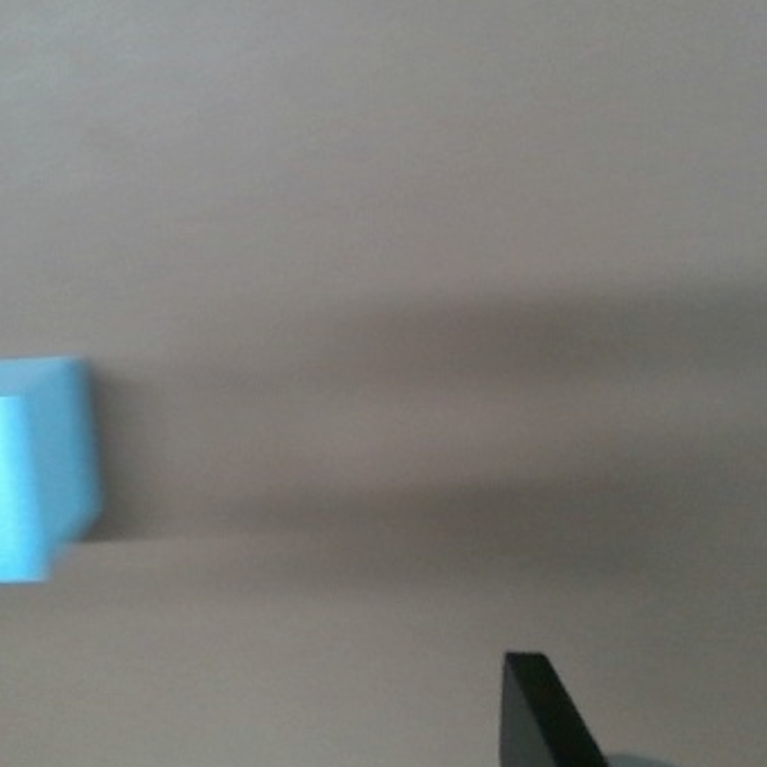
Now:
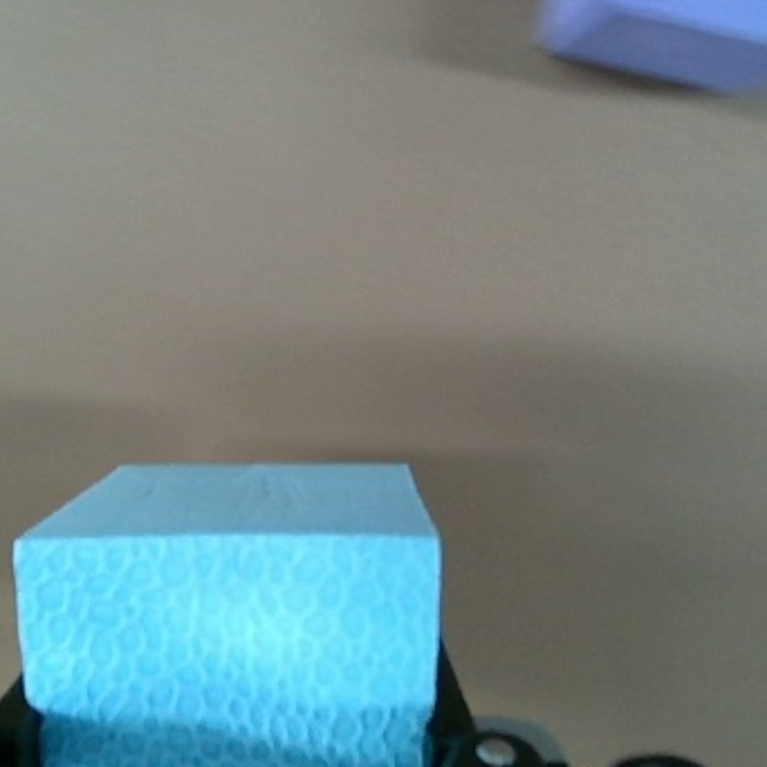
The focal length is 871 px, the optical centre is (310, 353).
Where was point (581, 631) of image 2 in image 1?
out of view
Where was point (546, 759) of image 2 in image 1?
on the gripper
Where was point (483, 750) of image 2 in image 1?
on the gripper
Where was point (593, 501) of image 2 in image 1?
out of view
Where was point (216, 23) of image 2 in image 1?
out of view
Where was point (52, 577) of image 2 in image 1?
moved
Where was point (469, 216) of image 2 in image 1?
out of view
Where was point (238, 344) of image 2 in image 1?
out of view
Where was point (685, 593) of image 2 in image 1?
out of view
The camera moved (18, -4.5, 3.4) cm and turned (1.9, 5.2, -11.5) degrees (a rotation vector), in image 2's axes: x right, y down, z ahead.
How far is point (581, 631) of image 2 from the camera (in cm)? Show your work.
Same point in image 1: out of view, so can't triangulate
Depth by eye: about 28.2 cm
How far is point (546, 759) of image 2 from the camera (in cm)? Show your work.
Same point in image 1: it moves with the camera, so can't triangulate
Depth by eye: about 11.4 cm
